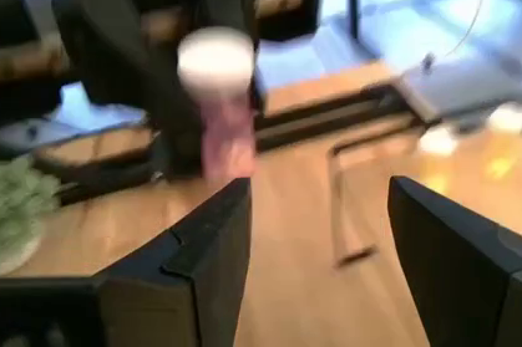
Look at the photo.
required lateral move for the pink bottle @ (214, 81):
Left
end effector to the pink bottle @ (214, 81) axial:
4.7 centimetres
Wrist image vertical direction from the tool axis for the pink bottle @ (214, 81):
Up
